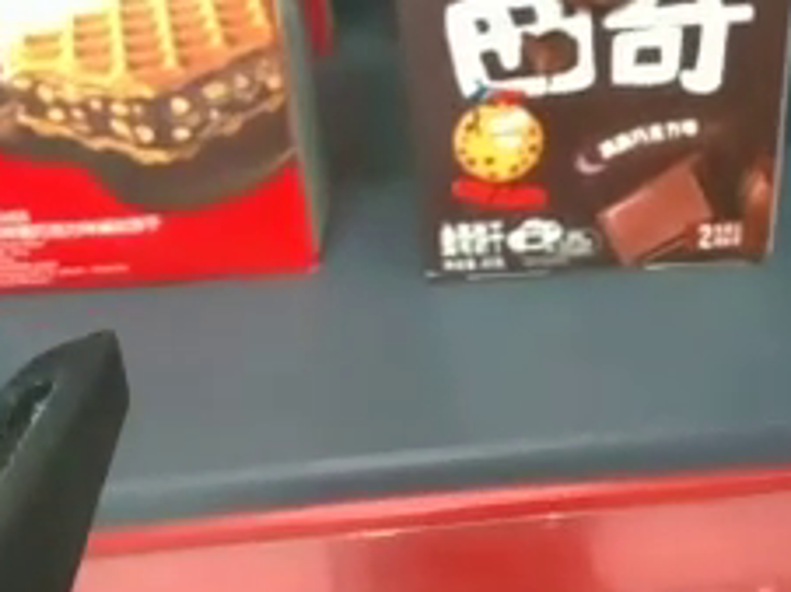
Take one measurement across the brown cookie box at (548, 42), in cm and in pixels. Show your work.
Actual size ≈ 8.9 cm
Edge pixels: (404, 42), (789, 42)
Size in the image = 789 - 404 = 385 px
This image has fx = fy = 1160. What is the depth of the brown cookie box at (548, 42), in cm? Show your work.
Depth = focal length · actual size / size in the image = 1160 · 8.9 / 385 = 26.8 cm
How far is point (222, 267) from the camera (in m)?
0.312
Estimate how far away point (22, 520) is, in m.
0.100
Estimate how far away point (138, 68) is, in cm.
27.3
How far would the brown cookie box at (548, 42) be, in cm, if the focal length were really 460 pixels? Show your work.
Depth = focal length · actual size / size in the image = 460 · 8.9 / 385 = 10.6 cm
